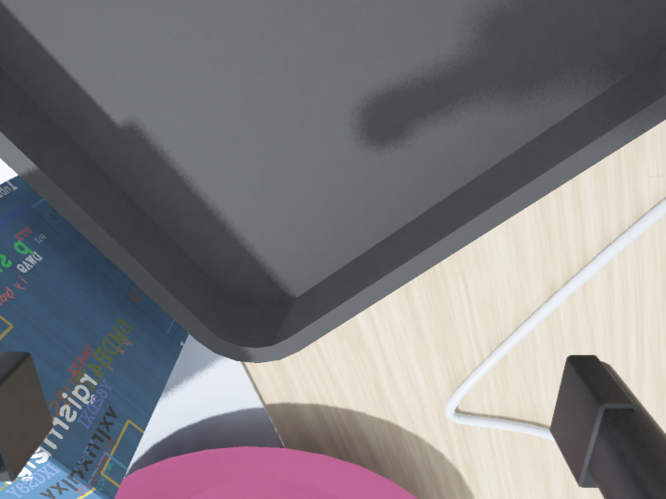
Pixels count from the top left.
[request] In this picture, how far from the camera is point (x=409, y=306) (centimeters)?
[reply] ~23cm
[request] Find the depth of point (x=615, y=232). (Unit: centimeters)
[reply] ~22cm
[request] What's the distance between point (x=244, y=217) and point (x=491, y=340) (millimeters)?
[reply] ~136mm
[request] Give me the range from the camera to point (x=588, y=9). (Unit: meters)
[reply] ~0.17m
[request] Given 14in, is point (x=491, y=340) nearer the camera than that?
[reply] yes
